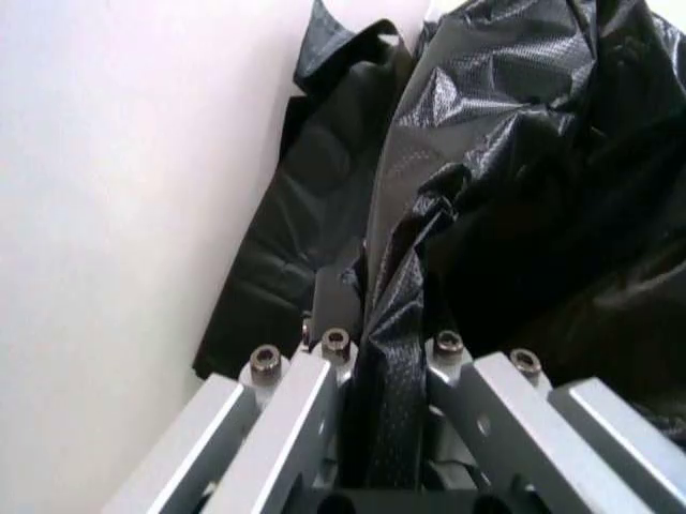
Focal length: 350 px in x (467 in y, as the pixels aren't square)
What is the true 3D distance from the spot at pixel (524,398) to the spot at pixel (136,66)?
13.4 inches.
The spot at pixel (199,345) and the spot at pixel (176,58): which is further from the camera?
The spot at pixel (199,345).
Is the spot at pixel (153,409) farther from the camera than the spot at pixel (49,214), or is it the other way around?
The spot at pixel (153,409).
